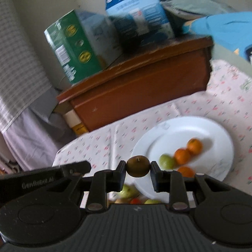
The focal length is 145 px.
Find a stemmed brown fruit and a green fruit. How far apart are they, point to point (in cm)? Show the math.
Stemmed brown fruit: pixel (138, 166), depth ≈ 13.5 cm
Green fruit: pixel (166, 161), depth ≈ 24.4 cm
Difference in the image plane ≈ 5.4 cm
Depth difference = 24.4 - 13.5 = 10.9 cm
Total distance = sqrt(difference in the image plane^2 + depth difference^2) = sqrt(5.4^2 + 10.9^2) = 12.2 cm
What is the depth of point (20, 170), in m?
0.639
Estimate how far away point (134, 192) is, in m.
0.236
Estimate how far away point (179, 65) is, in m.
0.362
